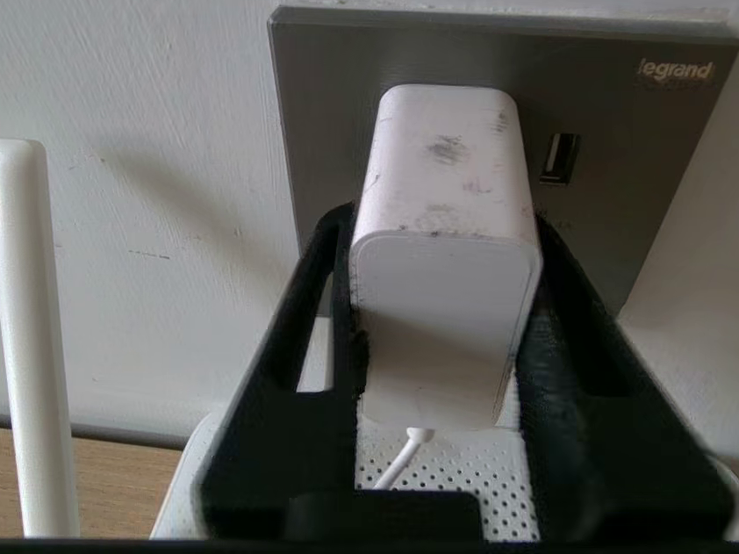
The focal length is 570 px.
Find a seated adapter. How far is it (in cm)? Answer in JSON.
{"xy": [444, 212], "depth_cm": 9.4}
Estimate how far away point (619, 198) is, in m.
0.140
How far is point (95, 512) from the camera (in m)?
0.258
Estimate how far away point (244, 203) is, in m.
0.173
